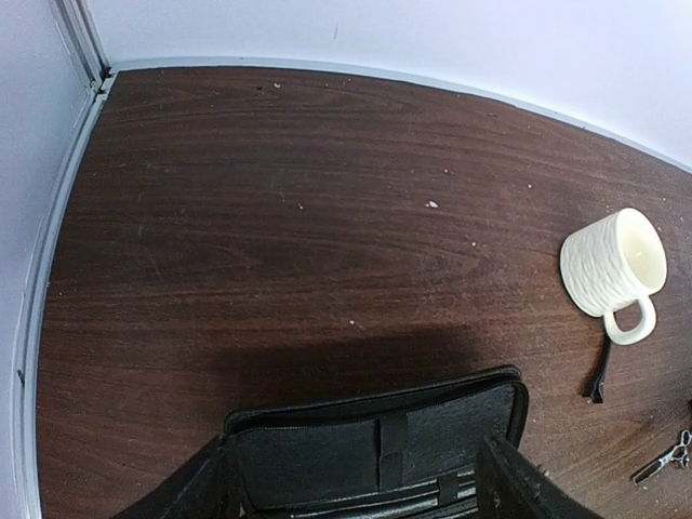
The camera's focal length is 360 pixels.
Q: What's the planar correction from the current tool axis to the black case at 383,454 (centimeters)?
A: right 1.7 centimeters, then down 12.2 centimeters
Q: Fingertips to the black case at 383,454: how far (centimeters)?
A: 15.4 centimeters
